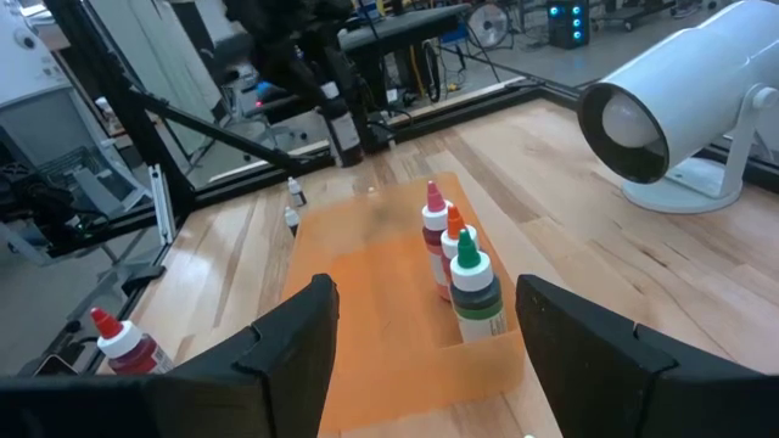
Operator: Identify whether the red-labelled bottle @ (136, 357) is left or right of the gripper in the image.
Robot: left
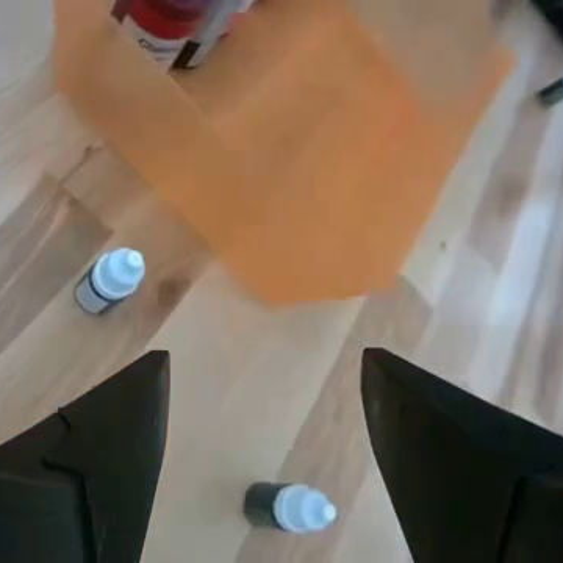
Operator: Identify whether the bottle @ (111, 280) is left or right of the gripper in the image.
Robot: left
